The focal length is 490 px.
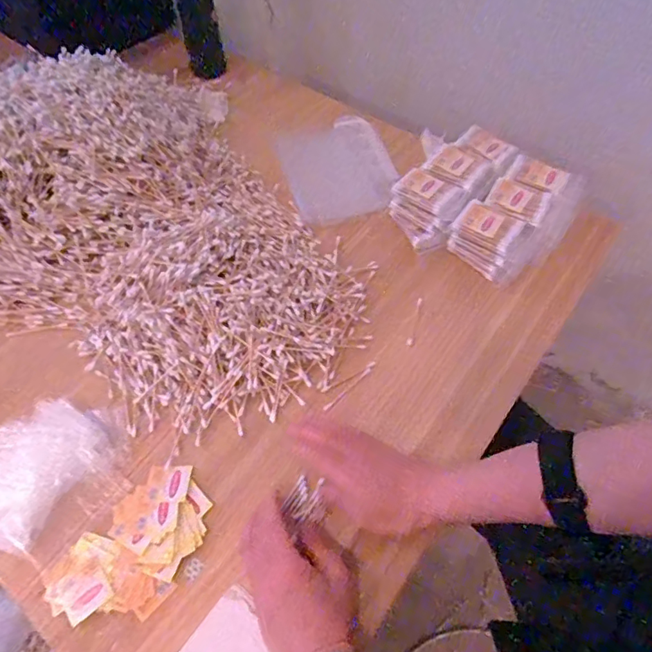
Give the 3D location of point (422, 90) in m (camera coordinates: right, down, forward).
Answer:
(0.185, -0.449, 0.933)

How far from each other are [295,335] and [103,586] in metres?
0.306

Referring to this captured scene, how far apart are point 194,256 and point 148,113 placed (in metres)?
0.228

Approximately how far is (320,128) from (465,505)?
0.632 metres

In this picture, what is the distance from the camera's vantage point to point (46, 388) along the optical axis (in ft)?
1.858

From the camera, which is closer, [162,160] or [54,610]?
[54,610]

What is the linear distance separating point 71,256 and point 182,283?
180mm

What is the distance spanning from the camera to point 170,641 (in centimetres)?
42.7

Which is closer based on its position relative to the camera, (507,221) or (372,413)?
(372,413)

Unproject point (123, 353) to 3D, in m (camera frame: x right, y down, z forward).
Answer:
(-0.230, 0.032, 0.555)

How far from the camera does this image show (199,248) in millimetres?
596

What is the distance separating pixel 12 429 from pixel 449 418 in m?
0.460

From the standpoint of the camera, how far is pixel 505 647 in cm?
33.2

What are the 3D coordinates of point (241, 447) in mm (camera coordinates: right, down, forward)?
(-90, 129, 519)

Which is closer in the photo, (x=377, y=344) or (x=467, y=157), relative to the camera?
(x=377, y=344)

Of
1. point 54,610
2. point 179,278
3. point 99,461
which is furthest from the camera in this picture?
point 179,278

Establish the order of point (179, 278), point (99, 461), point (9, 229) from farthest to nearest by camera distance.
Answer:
point (9, 229)
point (179, 278)
point (99, 461)

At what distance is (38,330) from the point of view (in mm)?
598

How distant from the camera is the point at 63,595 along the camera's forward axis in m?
0.442

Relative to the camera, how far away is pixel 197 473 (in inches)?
19.72

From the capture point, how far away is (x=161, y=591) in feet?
1.454

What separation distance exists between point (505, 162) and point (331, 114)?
305mm

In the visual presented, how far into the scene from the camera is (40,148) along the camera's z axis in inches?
24.61
